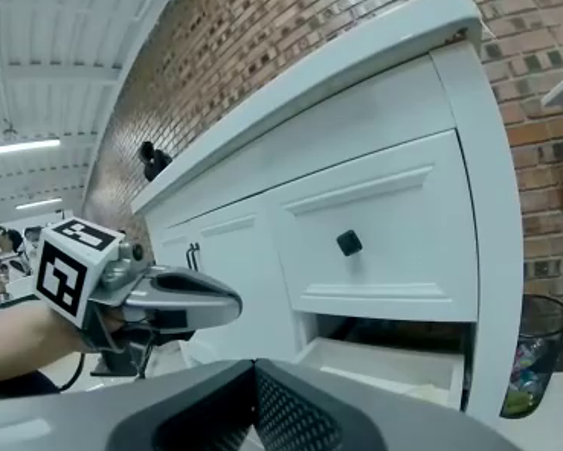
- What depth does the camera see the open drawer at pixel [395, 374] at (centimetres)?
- The open drawer at pixel [395, 374] sits about 32.0cm away.
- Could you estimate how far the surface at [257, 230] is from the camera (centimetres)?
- Depth: 42.7cm.
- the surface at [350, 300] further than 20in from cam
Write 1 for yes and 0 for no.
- 0
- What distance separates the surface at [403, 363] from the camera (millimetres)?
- That's 314mm.
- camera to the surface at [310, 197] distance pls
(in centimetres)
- It's about 34.3cm away.
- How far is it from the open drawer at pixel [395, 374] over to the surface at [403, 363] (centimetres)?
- roughly 2.6cm
